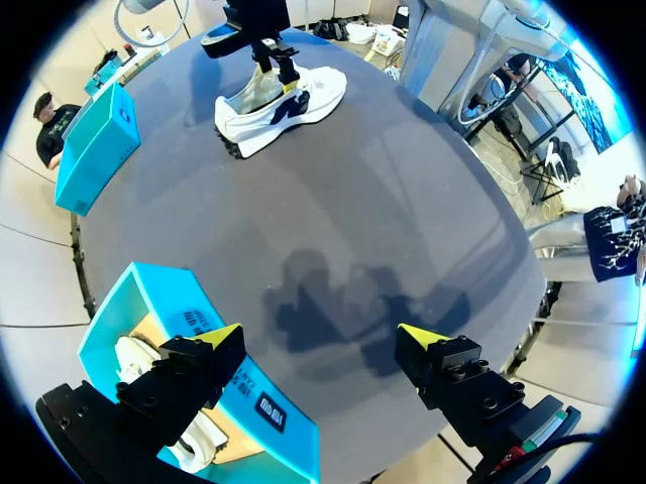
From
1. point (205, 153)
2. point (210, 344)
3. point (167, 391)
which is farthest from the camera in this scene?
point (205, 153)

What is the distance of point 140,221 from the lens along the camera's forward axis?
0.335 meters

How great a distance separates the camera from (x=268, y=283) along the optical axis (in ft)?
1.066

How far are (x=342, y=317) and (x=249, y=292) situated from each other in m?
0.152

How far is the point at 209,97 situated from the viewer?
1.283 feet

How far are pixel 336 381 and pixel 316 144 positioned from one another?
1.381 ft

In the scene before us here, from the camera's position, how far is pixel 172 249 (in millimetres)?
328

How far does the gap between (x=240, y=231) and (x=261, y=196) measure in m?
0.070

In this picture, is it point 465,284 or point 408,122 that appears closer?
point 465,284

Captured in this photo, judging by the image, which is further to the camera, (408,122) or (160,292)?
(408,122)

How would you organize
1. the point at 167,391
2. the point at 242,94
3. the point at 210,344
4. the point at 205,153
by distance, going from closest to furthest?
the point at 167,391, the point at 210,344, the point at 242,94, the point at 205,153

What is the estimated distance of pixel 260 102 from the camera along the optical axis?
33.2 cm

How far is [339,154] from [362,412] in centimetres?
47.3

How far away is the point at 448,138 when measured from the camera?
0.384 metres

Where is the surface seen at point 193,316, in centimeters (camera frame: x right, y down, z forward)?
(-17.6, 9.5, 24.4)

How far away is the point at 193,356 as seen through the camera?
61mm

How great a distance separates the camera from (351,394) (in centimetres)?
29.7

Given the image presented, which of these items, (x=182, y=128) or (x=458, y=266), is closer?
(x=458, y=266)

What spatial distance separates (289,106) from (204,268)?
1.044 ft

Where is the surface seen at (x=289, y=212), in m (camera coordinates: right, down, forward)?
(-0.053, -0.057, 0.345)

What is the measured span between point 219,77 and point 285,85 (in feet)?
1.215

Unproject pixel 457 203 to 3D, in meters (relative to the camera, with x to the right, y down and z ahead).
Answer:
(0.273, -0.087, 0.358)

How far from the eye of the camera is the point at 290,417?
247mm
